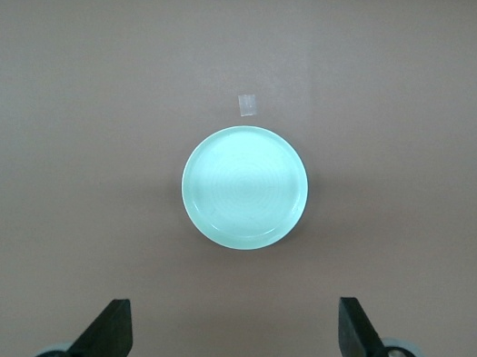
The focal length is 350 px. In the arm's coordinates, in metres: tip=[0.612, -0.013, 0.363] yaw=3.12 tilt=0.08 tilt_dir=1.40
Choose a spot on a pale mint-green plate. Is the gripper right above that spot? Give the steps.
Pale mint-green plate: pixel (245, 177)
Spot straight below the gripper: (253, 174)
Error right in the picture: about -0.011 m
Error up in the picture: about -0.005 m
Picture right, in the arm's axes = (cos(yaw), sin(yaw)) = (cos(3.12), sin(3.12)) = (-1.000, 0.022)
Picture up, in the arm's axes = (-sin(yaw), cos(yaw)) = (-0.022, -1.000)
Move = error right * picture right + error up * picture up = -0.011 * (-1.000, 0.022) + (-0.005) * (-0.022, -1.000) = (0.011, 0.005) m
New position = tip + move = (0.612, -0.013) + (0.011, 0.005) = (0.623, -0.008) m
Length of the move = sqrt(0.011^2 + 0.005^2) = 0.012 m
Lined up (within 0.02 m)? 0.012 < 0.02, so yes
